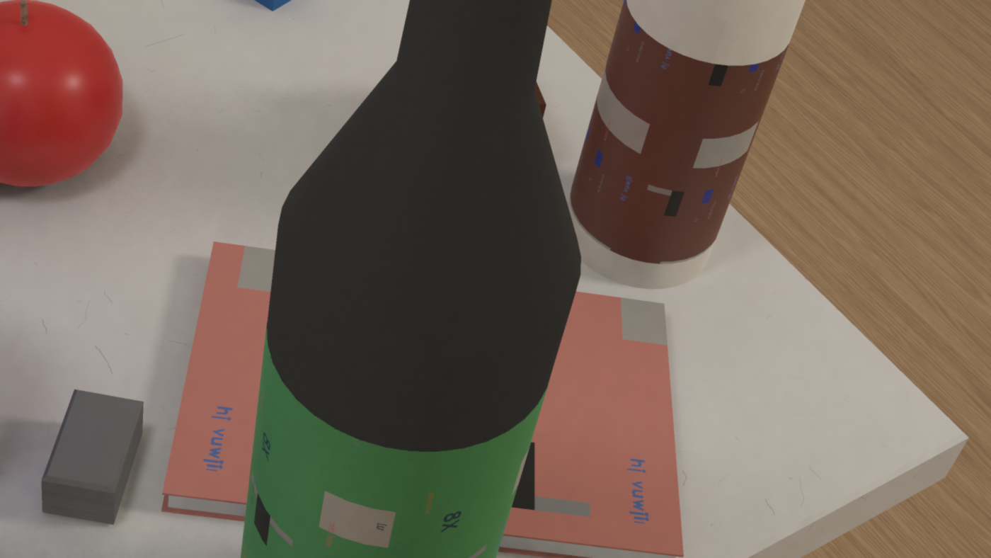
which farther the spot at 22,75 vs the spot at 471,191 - The spot at 22,75.
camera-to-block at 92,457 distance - 54 cm.
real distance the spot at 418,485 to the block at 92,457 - 17 cm.
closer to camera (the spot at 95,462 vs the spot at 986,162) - The spot at 95,462.
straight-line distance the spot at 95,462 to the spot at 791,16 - 29 cm.
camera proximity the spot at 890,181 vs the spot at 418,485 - The spot at 418,485.
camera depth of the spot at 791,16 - 59 cm.
